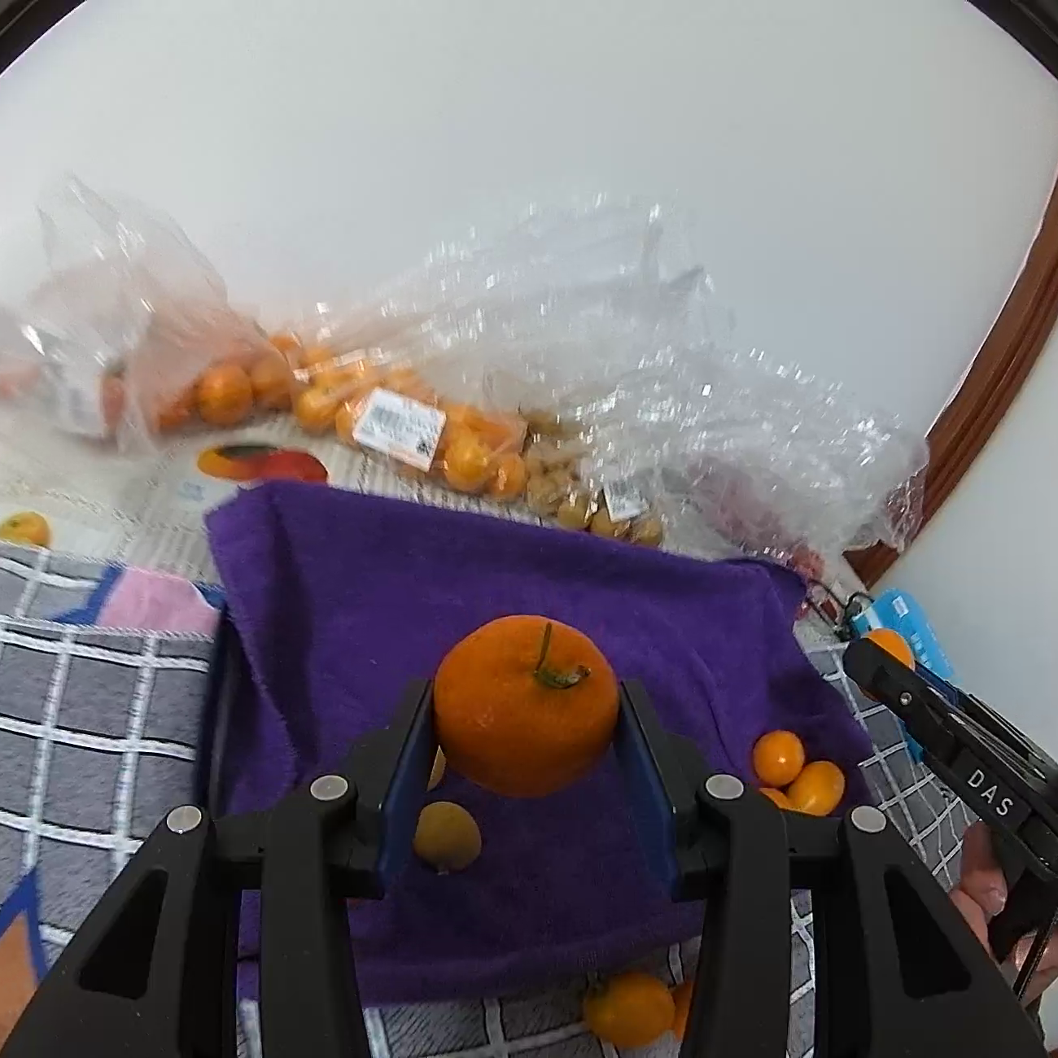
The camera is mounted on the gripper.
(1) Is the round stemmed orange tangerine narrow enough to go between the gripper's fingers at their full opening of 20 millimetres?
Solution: no
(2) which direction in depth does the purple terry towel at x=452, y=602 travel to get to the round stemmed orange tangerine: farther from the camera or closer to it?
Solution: closer
